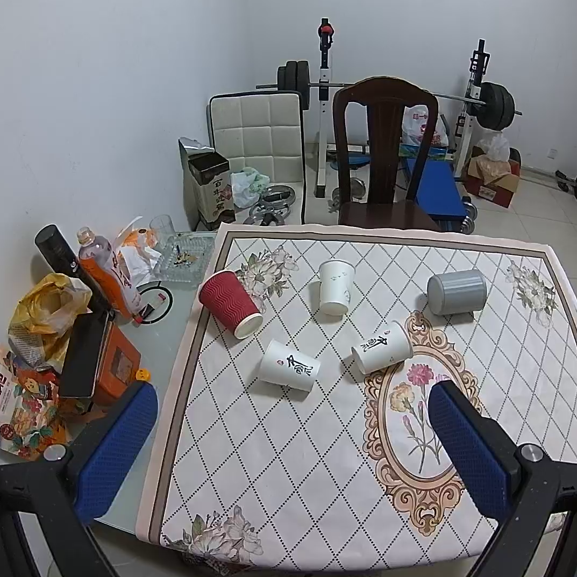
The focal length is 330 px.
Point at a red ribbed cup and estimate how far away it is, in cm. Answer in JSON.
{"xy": [230, 303], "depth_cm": 56.3}
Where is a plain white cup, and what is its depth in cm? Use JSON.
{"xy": [335, 287], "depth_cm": 58.4}
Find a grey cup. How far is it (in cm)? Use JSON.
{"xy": [456, 292], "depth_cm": 54.4}
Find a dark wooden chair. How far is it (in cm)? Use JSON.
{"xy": [385, 152], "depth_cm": 117.9}
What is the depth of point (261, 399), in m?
0.517
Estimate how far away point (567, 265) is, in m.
1.573
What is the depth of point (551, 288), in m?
0.617
